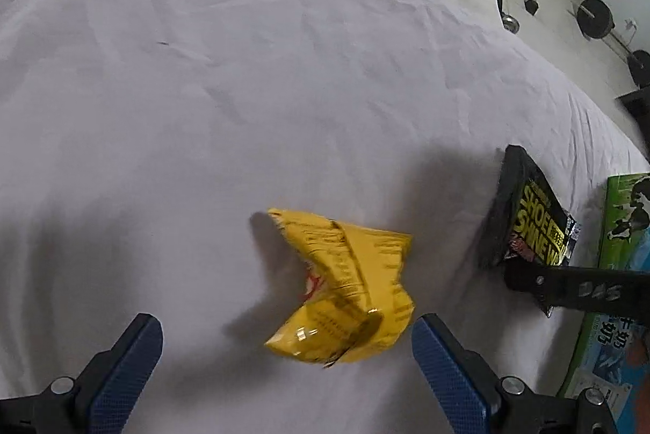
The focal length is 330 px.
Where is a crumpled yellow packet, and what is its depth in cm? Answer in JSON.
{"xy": [344, 286], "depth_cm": 13.9}
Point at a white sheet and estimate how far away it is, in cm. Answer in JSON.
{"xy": [175, 73], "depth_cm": 17.0}
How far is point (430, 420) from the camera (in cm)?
18.6
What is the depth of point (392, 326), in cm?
14.2
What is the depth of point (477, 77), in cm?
18.9
